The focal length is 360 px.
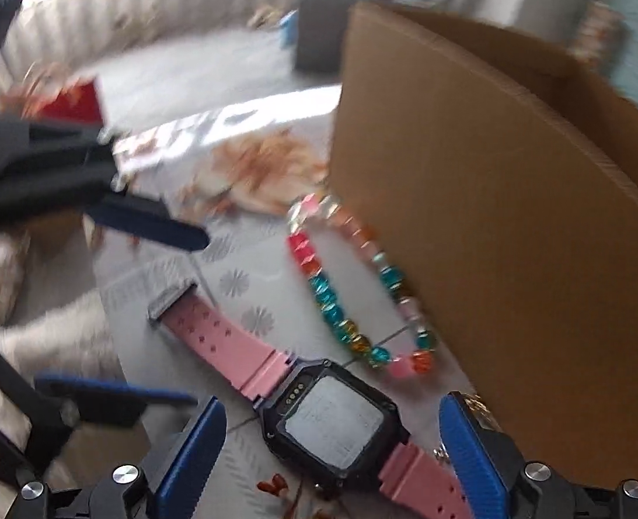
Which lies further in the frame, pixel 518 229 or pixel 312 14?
pixel 312 14

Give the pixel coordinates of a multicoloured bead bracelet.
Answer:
[345, 329]

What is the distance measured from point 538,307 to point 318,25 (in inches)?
59.96

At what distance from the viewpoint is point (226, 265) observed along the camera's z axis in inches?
5.78

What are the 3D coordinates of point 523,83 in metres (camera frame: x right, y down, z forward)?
(0.133, -0.125, 0.193)

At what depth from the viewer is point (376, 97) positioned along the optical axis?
0.130 metres

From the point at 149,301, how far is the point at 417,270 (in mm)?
108

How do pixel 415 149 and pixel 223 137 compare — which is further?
pixel 223 137

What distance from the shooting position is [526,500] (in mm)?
55

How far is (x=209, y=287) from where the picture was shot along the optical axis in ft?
0.457

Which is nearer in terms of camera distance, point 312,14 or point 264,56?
point 312,14

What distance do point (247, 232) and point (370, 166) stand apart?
6.1cm

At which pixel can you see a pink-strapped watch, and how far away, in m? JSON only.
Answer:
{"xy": [333, 426], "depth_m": 0.101}

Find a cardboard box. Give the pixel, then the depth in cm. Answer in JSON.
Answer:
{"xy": [561, 248], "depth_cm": 8.0}

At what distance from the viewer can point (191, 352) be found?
0.397 ft

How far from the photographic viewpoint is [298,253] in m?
0.149

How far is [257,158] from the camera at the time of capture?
0.195 meters

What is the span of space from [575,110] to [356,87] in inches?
8.50

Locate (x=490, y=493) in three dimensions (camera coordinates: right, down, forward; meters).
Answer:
(0.039, 0.052, 0.061)

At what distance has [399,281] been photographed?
148 mm
